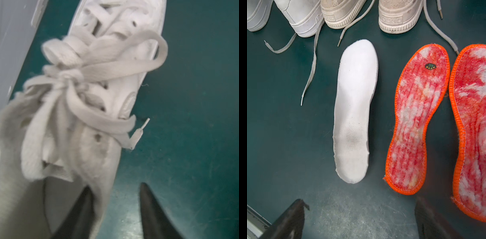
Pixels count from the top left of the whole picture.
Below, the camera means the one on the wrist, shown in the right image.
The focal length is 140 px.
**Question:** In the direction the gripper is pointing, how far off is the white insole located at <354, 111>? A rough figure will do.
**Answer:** 0.18 m

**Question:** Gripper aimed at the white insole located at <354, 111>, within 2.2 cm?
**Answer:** yes

